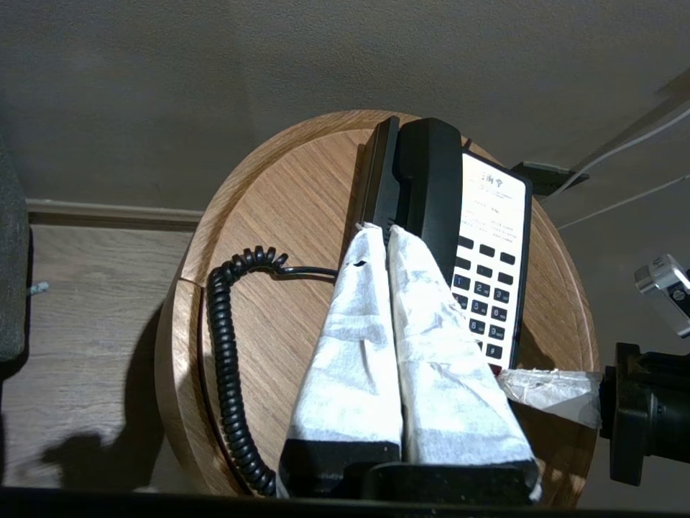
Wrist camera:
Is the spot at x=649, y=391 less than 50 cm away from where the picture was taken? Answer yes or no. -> Yes.
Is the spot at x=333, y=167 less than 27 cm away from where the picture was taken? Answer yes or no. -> No.
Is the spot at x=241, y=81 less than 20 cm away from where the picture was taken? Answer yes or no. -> No.
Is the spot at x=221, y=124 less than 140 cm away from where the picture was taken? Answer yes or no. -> Yes.
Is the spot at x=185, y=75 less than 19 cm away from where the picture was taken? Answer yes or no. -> No.
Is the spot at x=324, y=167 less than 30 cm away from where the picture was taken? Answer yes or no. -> No.
